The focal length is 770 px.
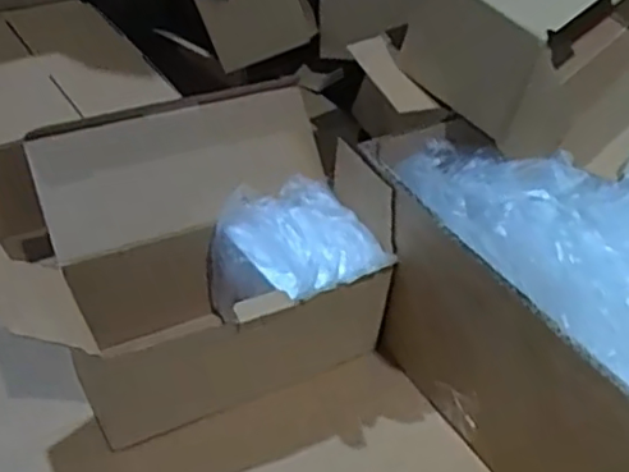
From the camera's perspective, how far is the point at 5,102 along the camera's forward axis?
658 mm

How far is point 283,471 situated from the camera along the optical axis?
1.694 ft

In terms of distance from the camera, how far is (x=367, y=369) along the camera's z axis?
58.9 cm

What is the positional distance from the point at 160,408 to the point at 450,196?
248mm

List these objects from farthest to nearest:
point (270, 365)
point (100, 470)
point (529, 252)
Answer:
point (270, 365), point (100, 470), point (529, 252)

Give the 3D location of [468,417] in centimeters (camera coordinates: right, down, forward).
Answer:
(10.9, 12.9, 55.2)

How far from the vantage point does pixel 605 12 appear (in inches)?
26.30

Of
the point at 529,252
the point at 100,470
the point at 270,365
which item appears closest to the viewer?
the point at 529,252

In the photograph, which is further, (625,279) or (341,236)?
(341,236)

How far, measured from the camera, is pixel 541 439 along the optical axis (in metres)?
0.49

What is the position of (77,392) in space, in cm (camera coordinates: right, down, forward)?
(-16.6, 10.9, 53.4)

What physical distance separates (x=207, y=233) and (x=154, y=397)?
122 millimetres

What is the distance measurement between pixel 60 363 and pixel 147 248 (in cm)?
10.1

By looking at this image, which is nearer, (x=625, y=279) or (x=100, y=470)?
(x=625, y=279)

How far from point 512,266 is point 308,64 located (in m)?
0.32

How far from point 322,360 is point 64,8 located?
17.11 inches

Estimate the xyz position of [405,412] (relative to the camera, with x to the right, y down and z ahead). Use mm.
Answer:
(66, 129, 565)

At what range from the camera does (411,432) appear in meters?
0.55

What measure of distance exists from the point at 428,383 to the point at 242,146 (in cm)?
22.3

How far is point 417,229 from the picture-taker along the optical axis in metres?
0.52

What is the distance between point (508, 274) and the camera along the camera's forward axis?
45.1cm

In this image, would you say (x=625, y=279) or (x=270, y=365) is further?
(x=270, y=365)

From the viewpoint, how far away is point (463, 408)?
0.55 meters
